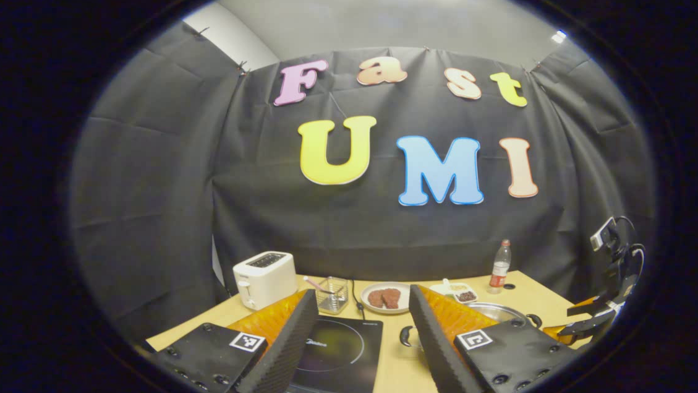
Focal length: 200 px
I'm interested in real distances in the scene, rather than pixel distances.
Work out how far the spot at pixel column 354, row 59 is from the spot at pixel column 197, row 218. Around 126.1 cm.
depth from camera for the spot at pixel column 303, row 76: It's about 90.8 cm away.
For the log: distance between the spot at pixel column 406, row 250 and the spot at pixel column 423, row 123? approx 62.5 cm
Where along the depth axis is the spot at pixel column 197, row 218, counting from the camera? Estimated at 78.0 cm.
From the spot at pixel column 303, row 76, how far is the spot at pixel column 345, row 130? Approximately 50.4 cm.
